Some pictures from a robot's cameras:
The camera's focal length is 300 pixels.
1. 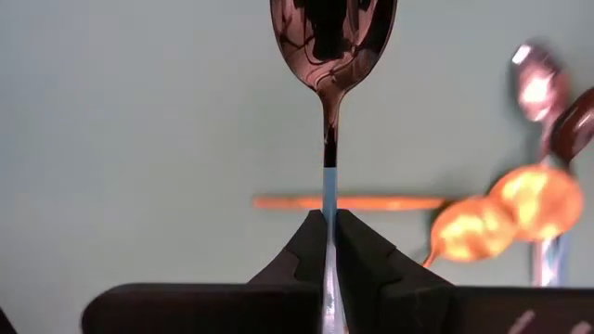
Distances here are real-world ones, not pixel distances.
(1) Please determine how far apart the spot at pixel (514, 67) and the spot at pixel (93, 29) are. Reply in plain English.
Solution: A straight line from the spot at pixel (514, 67) to the spot at pixel (93, 29) would be 10.1 in long.
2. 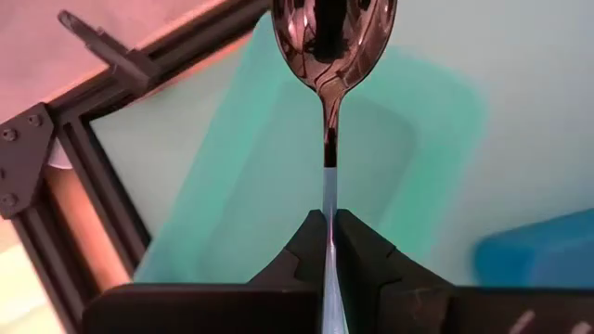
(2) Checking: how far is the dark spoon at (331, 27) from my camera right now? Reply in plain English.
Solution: Along the camera's viewing axis, the dark spoon at (331, 27) is 3.5 in out.
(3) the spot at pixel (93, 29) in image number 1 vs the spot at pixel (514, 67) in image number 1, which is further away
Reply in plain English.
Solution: Between the spot at pixel (93, 29) in image number 1 and the spot at pixel (514, 67) in image number 1, the more distant from the lens is the spot at pixel (514, 67) in image number 1.
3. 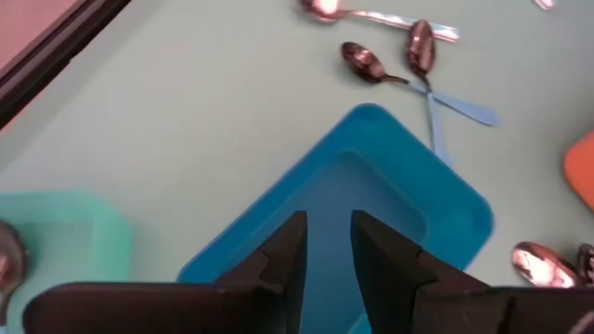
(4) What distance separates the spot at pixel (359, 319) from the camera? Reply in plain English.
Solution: The distance between the lens and the spot at pixel (359, 319) is 9.3 in.
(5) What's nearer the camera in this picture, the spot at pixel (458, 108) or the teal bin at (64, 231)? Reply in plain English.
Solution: When the spot at pixel (458, 108) and the teal bin at (64, 231) are compared by distance to the camera, the closer is the teal bin at (64, 231).
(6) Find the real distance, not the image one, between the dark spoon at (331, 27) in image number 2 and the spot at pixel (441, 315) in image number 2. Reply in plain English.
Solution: The distance of the dark spoon at (331, 27) in image number 2 from the spot at pixel (441, 315) in image number 2 is about 3.1 in.
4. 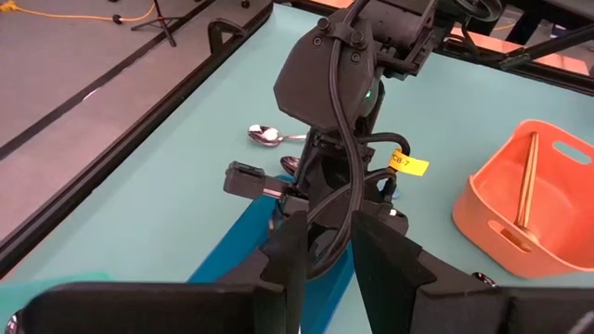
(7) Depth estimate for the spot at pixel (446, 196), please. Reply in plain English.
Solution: The depth of the spot at pixel (446, 196) is 17.0 in.
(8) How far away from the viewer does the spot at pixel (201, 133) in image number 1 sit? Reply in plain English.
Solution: From where the picture was taken, the spot at pixel (201, 133) in image number 1 is about 6.8 in away.
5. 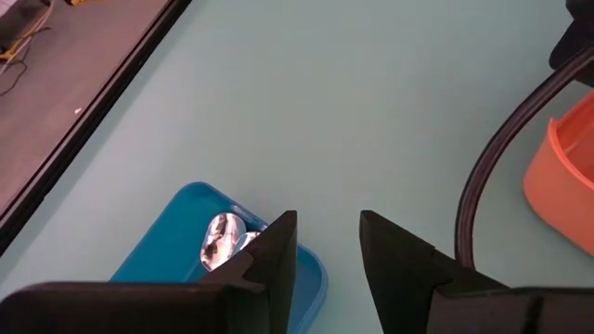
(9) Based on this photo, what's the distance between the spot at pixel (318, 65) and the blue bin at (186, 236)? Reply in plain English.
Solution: The Euclidean distance from the spot at pixel (318, 65) to the blue bin at (186, 236) measures 9.0 in.
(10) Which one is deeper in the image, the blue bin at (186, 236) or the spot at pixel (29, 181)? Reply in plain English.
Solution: Of the spot at pixel (29, 181) and the blue bin at (186, 236), the one sitting further away is the spot at pixel (29, 181).
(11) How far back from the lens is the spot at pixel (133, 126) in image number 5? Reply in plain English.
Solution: Relative to the camera, the spot at pixel (133, 126) in image number 5 sits at a depth of 14.6 in.
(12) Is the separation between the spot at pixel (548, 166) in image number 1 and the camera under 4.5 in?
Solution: no
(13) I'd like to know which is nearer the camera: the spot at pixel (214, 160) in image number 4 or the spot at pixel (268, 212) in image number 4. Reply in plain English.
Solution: Comparing the spot at pixel (214, 160) in image number 4 and the spot at pixel (268, 212) in image number 4, the smaller distance from the camera belongs to the spot at pixel (268, 212) in image number 4.
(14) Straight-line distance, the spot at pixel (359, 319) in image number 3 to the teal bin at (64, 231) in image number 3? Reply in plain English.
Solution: Measured in 3D, the distance from the spot at pixel (359, 319) in image number 3 to the teal bin at (64, 231) in image number 3 is 9.6 in.
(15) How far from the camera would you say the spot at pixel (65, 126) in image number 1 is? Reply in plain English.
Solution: Looking through the camera, the spot at pixel (65, 126) in image number 1 is about 6.2 in away.
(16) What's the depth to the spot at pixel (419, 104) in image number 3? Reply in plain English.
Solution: The depth of the spot at pixel (419, 104) in image number 3 is 11.7 in.
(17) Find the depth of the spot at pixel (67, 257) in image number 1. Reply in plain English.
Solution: The spot at pixel (67, 257) in image number 1 is at a depth of 6.8 in.
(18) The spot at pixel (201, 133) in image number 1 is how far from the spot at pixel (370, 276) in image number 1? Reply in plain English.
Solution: The real-world distance between the spot at pixel (370, 276) in image number 1 and the spot at pixel (201, 133) in image number 1 is approximately 5.4 in.
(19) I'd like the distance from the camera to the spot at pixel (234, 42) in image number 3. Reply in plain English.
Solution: The distance from the camera to the spot at pixel (234, 42) in image number 3 is 11.6 in.
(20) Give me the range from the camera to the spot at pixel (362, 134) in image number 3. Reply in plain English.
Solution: The distance between the lens and the spot at pixel (362, 134) in image number 3 is 10.1 in.
